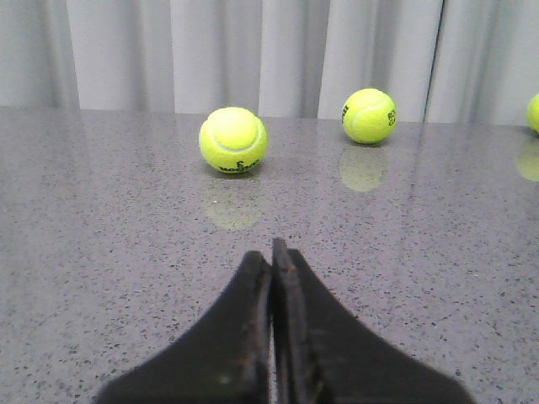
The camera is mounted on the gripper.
[request] What's the actual width across the ball? I need it in meters.
[reply] 0.064
